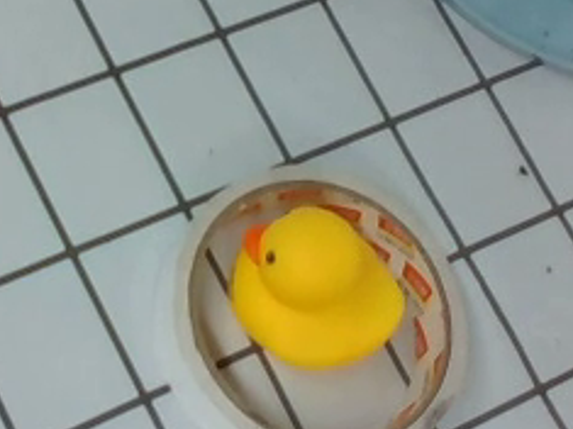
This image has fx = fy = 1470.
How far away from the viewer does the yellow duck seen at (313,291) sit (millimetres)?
Approximately 410 mm
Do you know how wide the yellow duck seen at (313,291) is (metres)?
Approximately 0.044 m
